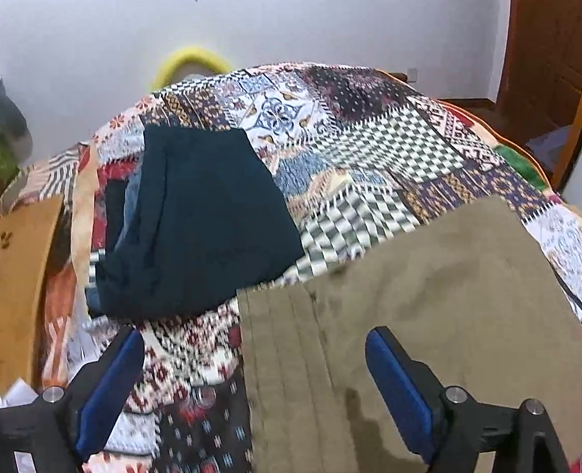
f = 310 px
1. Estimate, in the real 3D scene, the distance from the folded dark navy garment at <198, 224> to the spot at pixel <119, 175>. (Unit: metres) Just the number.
0.241
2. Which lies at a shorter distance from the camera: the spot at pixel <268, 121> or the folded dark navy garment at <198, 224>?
folded dark navy garment at <198, 224>
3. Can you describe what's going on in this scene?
A folded dark navy garment and a larger olive-brown piece of clothing are lying on a bed with a busy, multicoloured patterned cover. Dark gripper fingers with blue edges reach in from the bottom of the view, close to the olive-brown clothing.
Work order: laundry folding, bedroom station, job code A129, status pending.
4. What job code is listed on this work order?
Job code A129
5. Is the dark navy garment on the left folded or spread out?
It is folded up into a compact shape.
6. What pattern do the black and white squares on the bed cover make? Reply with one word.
Checkered
